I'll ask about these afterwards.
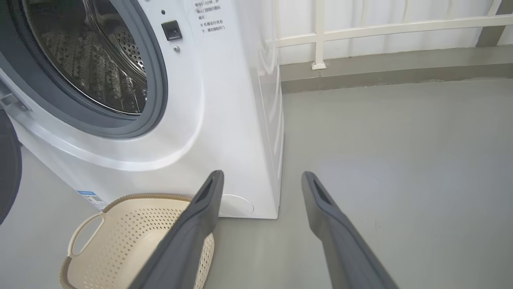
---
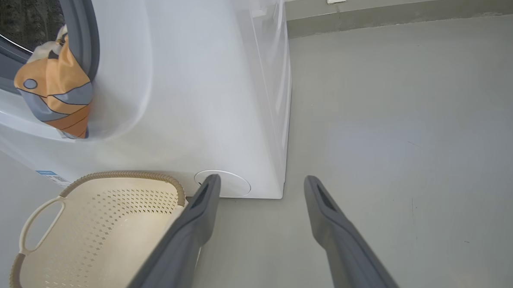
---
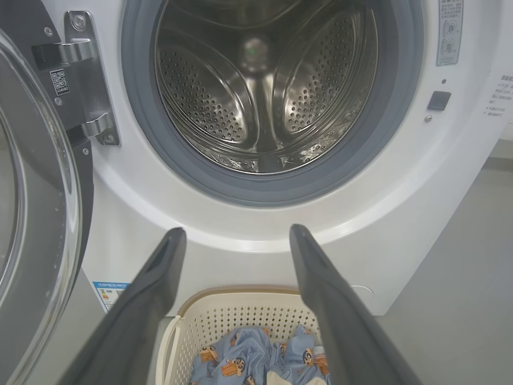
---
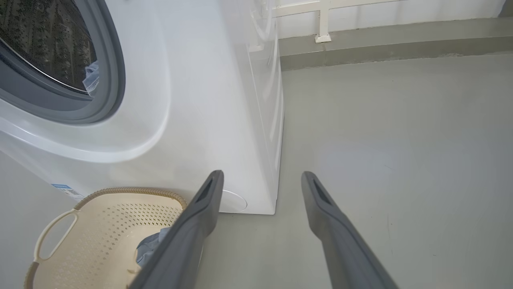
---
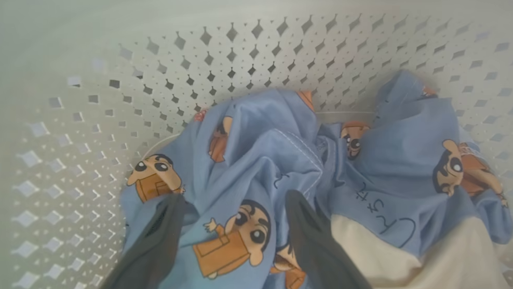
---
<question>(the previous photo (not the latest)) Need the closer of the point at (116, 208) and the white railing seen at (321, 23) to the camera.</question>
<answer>The point at (116, 208).</answer>
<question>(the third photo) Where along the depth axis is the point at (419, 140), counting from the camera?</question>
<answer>0.339 m.</answer>
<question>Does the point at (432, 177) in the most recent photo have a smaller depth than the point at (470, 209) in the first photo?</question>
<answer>Yep.</answer>
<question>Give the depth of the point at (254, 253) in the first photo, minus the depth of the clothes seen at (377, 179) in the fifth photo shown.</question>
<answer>0.318 m.</answer>
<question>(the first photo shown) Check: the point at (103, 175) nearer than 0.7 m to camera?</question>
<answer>Yep.</answer>
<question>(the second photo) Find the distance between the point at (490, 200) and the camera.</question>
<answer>0.337 m.</answer>
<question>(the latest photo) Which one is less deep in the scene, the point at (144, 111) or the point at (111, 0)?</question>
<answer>The point at (111, 0).</answer>
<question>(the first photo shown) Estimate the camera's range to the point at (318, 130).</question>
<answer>0.740 m.</answer>
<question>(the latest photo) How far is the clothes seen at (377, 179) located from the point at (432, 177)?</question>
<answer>0.025 m.</answer>
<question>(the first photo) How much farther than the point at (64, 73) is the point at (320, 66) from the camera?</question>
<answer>0.561 m.</answer>
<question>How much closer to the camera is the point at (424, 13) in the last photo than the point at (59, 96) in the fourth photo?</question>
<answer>0.215 m.</answer>
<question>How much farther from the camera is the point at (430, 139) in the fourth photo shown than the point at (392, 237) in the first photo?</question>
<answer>0.077 m.</answer>
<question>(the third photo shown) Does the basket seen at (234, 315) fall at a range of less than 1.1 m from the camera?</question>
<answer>Yep.</answer>
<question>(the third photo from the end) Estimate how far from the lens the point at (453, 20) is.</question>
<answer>0.261 m.</answer>
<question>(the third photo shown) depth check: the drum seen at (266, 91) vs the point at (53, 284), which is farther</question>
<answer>The drum seen at (266, 91).</answer>
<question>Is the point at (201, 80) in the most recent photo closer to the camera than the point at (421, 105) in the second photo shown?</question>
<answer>Yep.</answer>
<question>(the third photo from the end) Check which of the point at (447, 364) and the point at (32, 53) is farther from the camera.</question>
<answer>The point at (447, 364).</answer>
